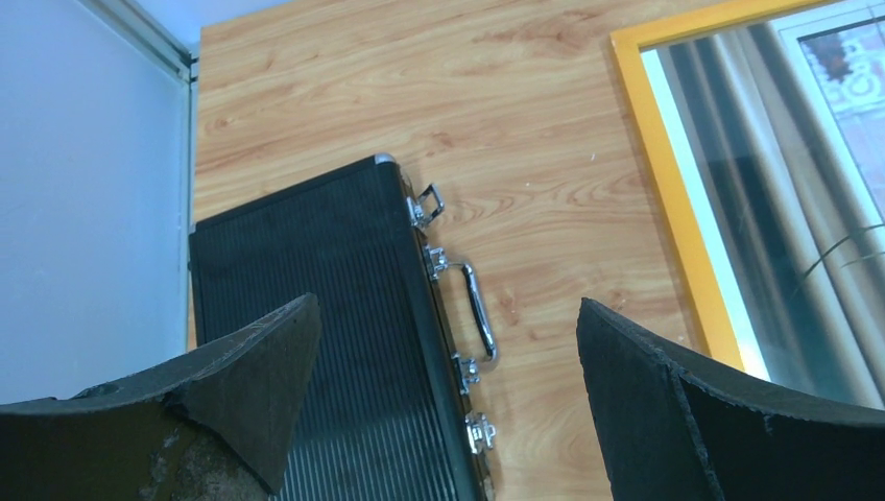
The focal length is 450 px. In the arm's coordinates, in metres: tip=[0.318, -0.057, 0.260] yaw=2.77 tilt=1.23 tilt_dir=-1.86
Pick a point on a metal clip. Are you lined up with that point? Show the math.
Metal clip: at (480, 428)
Spot straight below the gripper: (514, 369)
Offset right in the picture ≈ -0.020 m
Offset up in the picture ≈ -0.044 m
Picture right, in the arm's axes = (cos(yaw), sin(yaw)) = (cos(2.77), sin(2.77)) = (-0.932, 0.363)
Picture up, in the arm's axes = (-sin(yaw), cos(yaw)) = (-0.363, -0.932)
Move = offset right × picture right + offset up × picture up = -0.020 × (-0.932, 0.363) + (-0.044) × (-0.363, -0.932) = (0.035, 0.034) m
New position = tip + move = (0.318, -0.057) + (0.035, 0.034) = (0.353, -0.023) m
Length of the move = √(0.035² + 0.034²) = 0.049 m
Lined up (within 0.02 m)? 0.049 ≥ 0.02, so no
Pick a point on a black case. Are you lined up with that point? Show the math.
Black case: at (327, 239)
Spot straight below the gripper: (514, 369)
Offset right in the picture ≈ -0.144 m
Offset up in the picture ≈ 0.100 m
Picture right, in the arm's axes = (cos(yaw), sin(yaw)) = (cos(2.77), sin(2.77)) = (-0.932, 0.363)
Picture up, in the arm's axes = (-sin(yaw), cos(yaw)) = (-0.363, -0.932)
Move = offset right × picture right + offset up × picture up = -0.144 × (-0.932, 0.363) + 0.100 × (-0.363, -0.932) = (0.098, -0.145) m
New position = tip + move = (0.318, -0.057) + (0.098, -0.145) = (0.416, -0.202) m
Length of the move = √(0.098² + (-0.145)²) = 0.175 m
Lined up (within 0.02 m)? 0.175 ≥ 0.02, so no
